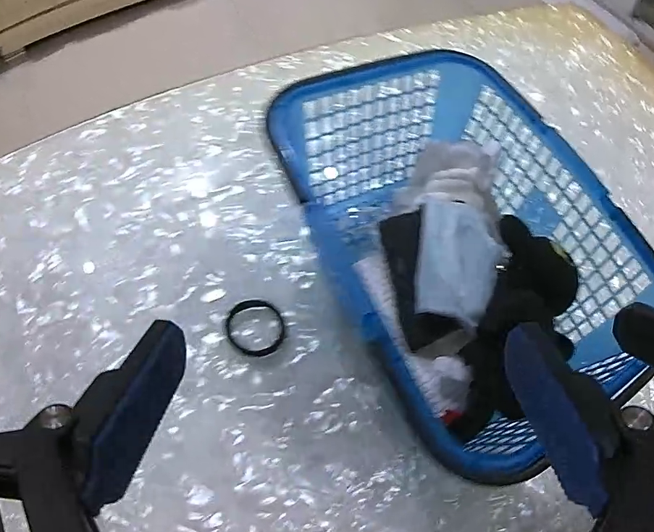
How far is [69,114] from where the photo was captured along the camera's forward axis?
105.4 cm

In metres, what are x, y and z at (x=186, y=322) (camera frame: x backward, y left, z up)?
(-0.340, 0.111, -0.047)

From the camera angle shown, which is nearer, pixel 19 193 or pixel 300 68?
pixel 19 193

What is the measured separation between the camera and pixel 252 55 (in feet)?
3.84

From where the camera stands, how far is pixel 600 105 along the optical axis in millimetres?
472

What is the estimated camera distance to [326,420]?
307mm

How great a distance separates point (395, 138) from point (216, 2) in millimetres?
1324

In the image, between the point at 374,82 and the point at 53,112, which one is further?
the point at 53,112

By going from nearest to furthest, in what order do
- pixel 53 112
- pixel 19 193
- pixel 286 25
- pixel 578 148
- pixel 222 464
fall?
pixel 222 464 → pixel 19 193 → pixel 578 148 → pixel 53 112 → pixel 286 25

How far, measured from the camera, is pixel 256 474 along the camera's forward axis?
0.29m

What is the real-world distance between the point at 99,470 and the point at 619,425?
0.10 metres

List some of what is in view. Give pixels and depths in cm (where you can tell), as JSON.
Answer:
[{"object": "pale blue cloth", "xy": [455, 256], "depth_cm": 28.8}, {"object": "blue plastic basket", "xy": [611, 223], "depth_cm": 23.5}, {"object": "white cloth", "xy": [462, 168], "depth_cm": 32.0}, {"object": "shiny white table", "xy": [82, 223], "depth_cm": 38.0}, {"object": "black hair band", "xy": [255, 329]}]

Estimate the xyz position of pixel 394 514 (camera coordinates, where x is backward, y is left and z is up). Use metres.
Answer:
(-0.275, -0.045, -0.177)

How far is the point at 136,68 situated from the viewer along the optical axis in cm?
114.0

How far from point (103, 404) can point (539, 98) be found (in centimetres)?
54.6

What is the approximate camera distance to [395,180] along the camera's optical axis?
38.4cm

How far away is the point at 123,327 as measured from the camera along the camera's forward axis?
335 millimetres

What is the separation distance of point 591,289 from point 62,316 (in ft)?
1.37
